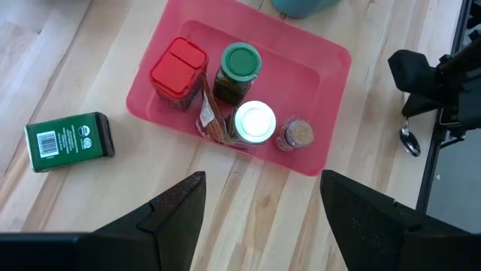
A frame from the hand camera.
Prompt: Along the camera's left-right direction, which way would the red-capped jar near column 178, row 71 have to move to get closer to the small spice jar near column 294, row 135: left or right?
A. left B. right
Response: B. right

Prompt: If the image is rotated 180 degrees, which side of the red-capped jar near column 178, row 71 does the small spice jar near column 294, row 135 end up on: left or right?
A. left B. right
Response: A. left

Prompt: When handing tools across in bottom-to-top image order, which of the small spice jar near column 294, row 135 or the red-capped jar near column 178, row 71 passes over last?
A. the small spice jar B. the red-capped jar
Response: B. the red-capped jar

Prompt: If y counts upward from the bottom of the image, does max(y of the red-capped jar near column 178, row 71, y of the small spice jar near column 294, row 135) equal the y of the red-capped jar near column 178, row 71?
A. no B. yes
Response: B. yes

